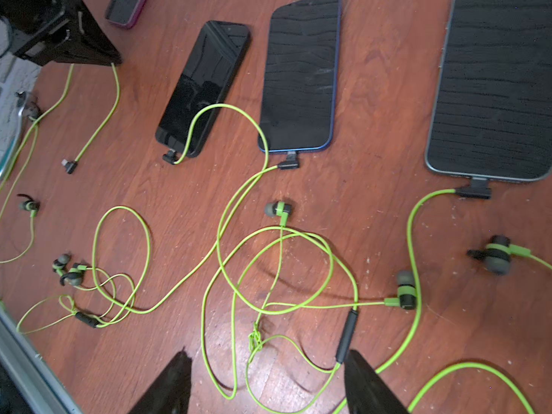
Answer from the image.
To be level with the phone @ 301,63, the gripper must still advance 8.4 inches.
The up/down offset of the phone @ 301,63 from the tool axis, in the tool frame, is 4.2 inches up.
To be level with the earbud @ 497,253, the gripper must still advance 2.7 inches.
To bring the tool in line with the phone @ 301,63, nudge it right.
